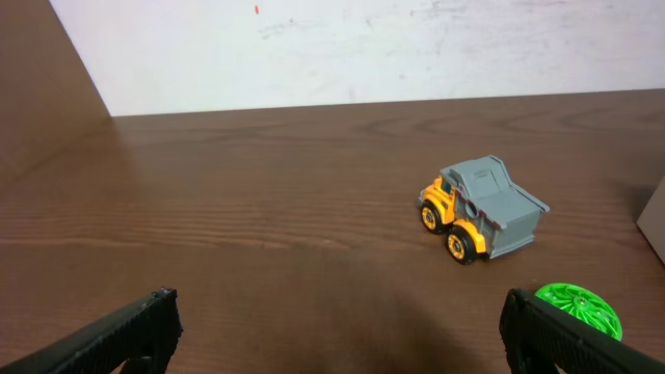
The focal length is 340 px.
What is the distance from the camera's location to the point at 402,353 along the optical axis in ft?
0.788

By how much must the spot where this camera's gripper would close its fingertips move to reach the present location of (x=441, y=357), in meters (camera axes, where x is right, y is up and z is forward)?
(0.076, -0.086, 0.140)

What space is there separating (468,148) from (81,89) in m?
0.679

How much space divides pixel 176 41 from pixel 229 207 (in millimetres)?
359

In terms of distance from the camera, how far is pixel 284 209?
1.265 ft

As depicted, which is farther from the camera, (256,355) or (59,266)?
(59,266)

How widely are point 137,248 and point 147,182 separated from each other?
14.0 centimetres

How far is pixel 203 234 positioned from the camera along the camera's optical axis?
0.366m

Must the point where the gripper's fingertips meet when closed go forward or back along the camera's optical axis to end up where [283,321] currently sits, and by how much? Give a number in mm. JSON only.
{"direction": "forward", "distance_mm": 175}

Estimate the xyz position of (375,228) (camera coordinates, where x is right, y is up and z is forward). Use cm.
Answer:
(4.2, -4.1, 34.7)

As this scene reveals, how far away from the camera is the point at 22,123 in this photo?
51.6cm

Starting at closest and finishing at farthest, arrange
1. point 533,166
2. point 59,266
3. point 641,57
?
1. point 59,266
2. point 533,166
3. point 641,57

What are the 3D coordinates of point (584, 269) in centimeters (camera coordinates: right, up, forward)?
(21.0, -6.9, 28.1)

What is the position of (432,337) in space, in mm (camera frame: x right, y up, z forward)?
(72, -110, 248)

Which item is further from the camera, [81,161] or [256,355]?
[81,161]

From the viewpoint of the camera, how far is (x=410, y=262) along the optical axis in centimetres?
30.6

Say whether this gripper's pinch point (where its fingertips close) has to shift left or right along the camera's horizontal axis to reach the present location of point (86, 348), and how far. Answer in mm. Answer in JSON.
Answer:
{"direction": "left", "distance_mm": 45}

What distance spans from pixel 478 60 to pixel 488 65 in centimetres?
2.0

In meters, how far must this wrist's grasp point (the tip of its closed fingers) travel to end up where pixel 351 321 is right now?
0.184

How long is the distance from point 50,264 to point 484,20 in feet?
2.095

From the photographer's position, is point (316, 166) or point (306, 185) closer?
point (306, 185)

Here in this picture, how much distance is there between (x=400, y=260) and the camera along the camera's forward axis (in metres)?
0.309

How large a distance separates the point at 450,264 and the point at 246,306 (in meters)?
0.181

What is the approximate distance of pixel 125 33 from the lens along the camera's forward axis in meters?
0.578

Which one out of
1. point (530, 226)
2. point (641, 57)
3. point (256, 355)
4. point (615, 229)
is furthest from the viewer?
point (641, 57)

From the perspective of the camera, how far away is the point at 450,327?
9.91 inches

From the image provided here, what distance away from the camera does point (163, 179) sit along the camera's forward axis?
1.527 feet
